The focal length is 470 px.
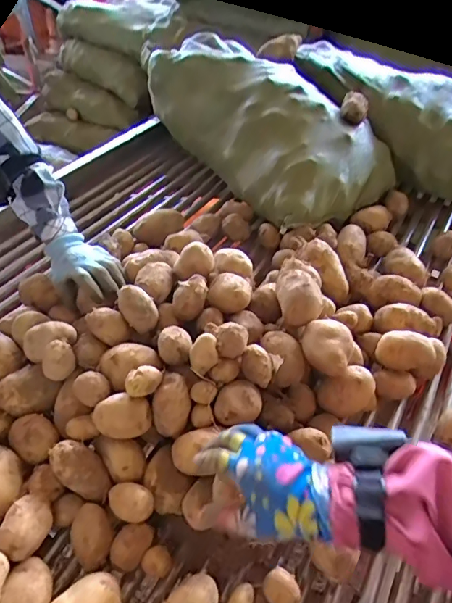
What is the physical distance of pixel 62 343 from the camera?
2.117 feet

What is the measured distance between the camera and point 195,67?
1166mm

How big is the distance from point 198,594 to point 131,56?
8.677ft

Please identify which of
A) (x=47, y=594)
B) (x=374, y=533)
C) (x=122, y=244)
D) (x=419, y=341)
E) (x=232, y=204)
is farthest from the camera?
(x=232, y=204)

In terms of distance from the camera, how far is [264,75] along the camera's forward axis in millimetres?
1153

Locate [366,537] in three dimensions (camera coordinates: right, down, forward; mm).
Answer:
(124, 209, 420)

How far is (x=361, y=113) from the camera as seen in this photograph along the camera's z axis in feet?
3.631

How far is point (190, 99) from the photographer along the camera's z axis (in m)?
1.224

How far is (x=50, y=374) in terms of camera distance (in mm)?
650

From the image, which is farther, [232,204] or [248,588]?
[232,204]

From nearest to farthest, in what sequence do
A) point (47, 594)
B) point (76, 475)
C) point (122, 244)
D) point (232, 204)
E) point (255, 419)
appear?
point (47, 594)
point (76, 475)
point (255, 419)
point (122, 244)
point (232, 204)

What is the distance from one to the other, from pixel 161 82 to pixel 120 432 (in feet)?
3.311

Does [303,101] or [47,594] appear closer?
[47,594]

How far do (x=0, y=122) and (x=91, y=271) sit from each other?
311 mm

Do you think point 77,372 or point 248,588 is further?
point 77,372

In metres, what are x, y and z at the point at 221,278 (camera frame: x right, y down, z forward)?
(-0.007, -0.035, 0.727)

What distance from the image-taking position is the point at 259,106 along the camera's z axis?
1.127 meters

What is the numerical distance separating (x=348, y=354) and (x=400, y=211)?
0.579 meters

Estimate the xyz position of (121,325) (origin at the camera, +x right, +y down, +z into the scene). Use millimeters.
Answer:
(-147, 33, 666)

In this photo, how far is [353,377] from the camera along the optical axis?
2.094ft

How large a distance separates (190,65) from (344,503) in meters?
1.091

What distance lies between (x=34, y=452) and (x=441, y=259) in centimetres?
89.9

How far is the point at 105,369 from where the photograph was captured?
0.627 metres
